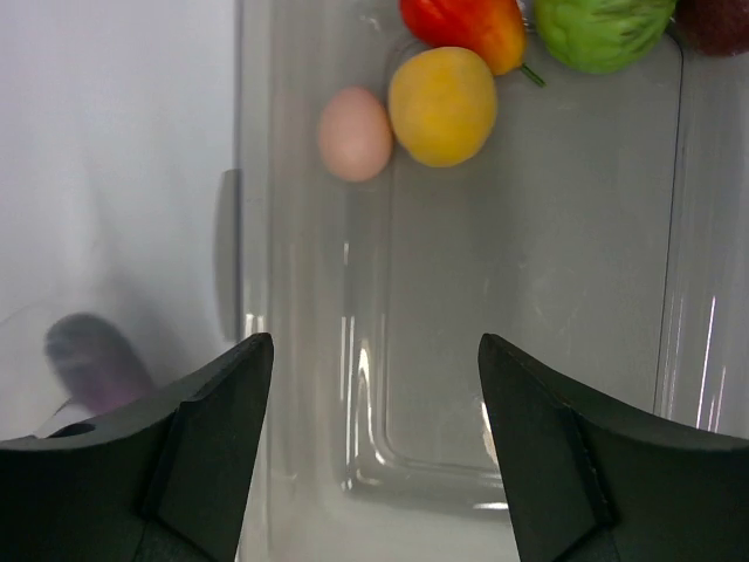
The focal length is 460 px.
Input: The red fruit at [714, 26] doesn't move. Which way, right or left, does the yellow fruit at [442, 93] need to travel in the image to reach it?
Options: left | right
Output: right
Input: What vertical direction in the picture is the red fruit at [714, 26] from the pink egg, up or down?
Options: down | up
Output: up
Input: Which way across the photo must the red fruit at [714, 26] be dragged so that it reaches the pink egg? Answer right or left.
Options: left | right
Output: left
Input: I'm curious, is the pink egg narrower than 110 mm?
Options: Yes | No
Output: Yes
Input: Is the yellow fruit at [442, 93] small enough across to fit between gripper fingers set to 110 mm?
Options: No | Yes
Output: Yes
